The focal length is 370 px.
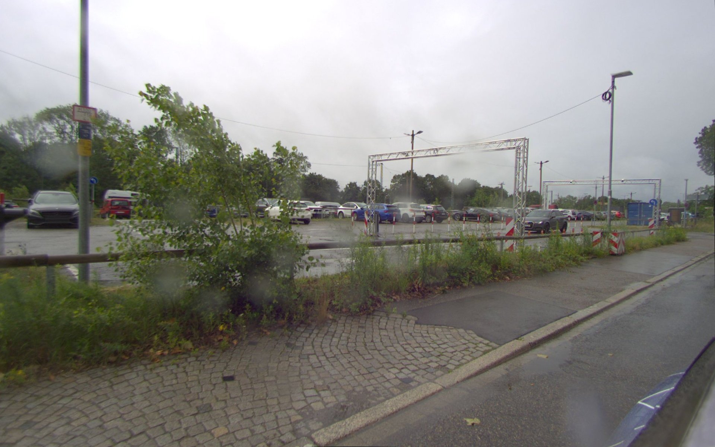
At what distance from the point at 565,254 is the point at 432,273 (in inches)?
219

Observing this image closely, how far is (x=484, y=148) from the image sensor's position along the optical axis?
492 inches

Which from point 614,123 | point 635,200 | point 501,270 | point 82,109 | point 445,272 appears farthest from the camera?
point 635,200

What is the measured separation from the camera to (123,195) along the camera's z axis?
392 centimetres

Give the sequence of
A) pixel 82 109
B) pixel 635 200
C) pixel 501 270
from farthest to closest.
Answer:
1. pixel 635 200
2. pixel 501 270
3. pixel 82 109

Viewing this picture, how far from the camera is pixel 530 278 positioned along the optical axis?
8.13 metres

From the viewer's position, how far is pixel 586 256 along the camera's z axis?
1055 centimetres

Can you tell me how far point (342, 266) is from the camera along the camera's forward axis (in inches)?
209

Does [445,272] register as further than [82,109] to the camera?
Yes

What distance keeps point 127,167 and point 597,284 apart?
855cm

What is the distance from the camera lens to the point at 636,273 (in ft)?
30.4

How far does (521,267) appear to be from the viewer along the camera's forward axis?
867cm

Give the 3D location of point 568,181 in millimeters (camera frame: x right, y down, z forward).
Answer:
(15574, -2646, 26700)

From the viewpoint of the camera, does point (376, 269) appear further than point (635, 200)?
No

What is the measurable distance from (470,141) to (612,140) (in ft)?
17.9

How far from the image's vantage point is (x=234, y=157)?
4.84 meters

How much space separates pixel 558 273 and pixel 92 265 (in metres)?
9.16

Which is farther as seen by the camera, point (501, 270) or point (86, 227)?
point (501, 270)

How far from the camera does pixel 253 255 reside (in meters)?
4.52

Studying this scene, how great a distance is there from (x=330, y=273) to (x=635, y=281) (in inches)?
278

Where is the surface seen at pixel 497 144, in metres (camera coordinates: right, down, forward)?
(4.72, -2.33, 12.05)

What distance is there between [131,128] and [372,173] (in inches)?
483

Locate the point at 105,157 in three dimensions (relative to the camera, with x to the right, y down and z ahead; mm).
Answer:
(-2663, -637, 3980)
